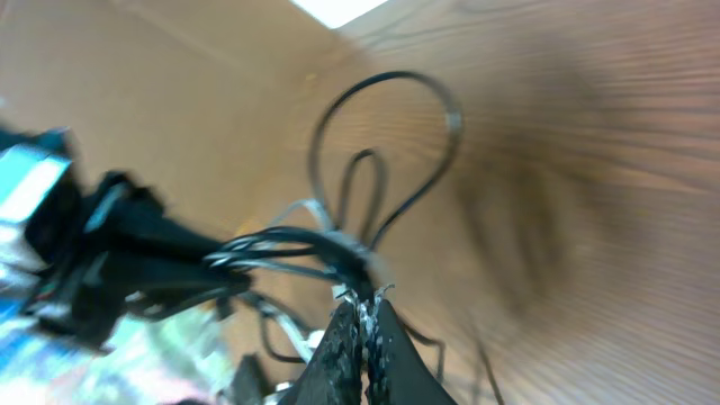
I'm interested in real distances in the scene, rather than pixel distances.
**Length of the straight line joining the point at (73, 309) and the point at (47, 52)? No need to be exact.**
approx. 80cm

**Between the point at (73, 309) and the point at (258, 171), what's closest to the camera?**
the point at (73, 309)

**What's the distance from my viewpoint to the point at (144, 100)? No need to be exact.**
approx. 81cm

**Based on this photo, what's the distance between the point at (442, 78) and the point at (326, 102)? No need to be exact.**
approx. 37cm

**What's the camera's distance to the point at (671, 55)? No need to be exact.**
approx. 27cm

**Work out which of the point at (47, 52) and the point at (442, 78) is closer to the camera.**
the point at (442, 78)

